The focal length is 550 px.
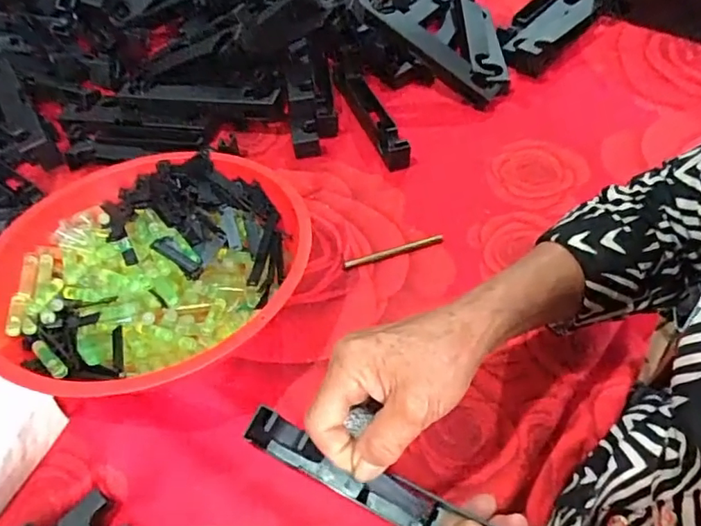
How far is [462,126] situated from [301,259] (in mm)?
333

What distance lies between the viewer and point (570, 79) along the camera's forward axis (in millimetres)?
704

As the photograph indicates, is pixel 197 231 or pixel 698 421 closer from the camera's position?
pixel 698 421

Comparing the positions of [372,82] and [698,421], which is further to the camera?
[372,82]

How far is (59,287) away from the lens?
1.473 feet

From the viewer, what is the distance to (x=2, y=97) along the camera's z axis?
634 millimetres

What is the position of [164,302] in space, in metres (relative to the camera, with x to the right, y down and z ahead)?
(-0.148, 0.032, 0.442)

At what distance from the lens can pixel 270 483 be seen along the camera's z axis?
1.176ft

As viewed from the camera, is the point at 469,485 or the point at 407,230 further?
the point at 407,230

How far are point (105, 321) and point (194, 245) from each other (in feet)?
0.30

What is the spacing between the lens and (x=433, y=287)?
48.6 cm

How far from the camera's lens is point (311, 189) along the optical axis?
0.58 meters

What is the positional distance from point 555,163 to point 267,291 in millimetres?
355

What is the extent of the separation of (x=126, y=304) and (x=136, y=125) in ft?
1.04

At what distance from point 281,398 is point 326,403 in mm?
123

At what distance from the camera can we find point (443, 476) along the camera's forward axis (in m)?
0.37

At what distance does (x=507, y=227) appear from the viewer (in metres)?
0.53

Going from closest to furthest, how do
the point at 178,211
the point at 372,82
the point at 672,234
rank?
the point at 672,234 → the point at 178,211 → the point at 372,82

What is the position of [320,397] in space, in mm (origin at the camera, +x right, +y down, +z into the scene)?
(-16, 72, 295)

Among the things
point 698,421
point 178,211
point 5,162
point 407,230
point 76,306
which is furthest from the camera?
point 5,162

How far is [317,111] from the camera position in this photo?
642mm

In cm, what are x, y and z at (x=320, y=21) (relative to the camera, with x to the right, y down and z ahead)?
(-3.6, -29.1, 66.4)

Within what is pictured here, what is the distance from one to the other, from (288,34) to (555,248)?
1.530ft
